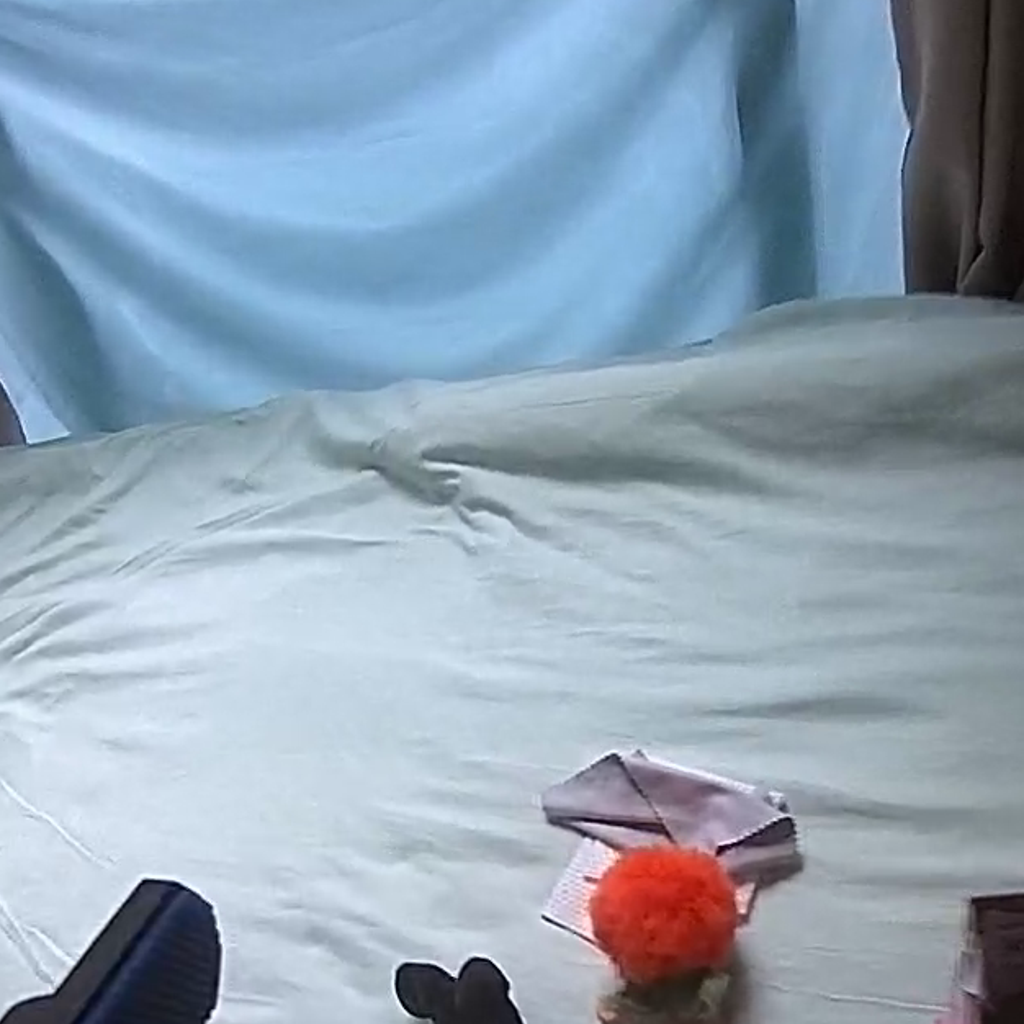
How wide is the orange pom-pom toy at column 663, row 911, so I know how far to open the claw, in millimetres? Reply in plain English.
The real width of the orange pom-pom toy at column 663, row 911 is roughly 68mm.
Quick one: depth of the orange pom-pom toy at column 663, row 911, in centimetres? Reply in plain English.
The camera is separated from the orange pom-pom toy at column 663, row 911 by 44.1cm.
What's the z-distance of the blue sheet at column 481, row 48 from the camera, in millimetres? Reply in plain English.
The blue sheet at column 481, row 48 appears at a camera distance of 850mm.
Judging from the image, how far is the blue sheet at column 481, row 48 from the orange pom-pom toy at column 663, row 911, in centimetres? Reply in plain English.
From the blue sheet at column 481, row 48 to the orange pom-pom toy at column 663, row 911 it is 79.3cm.
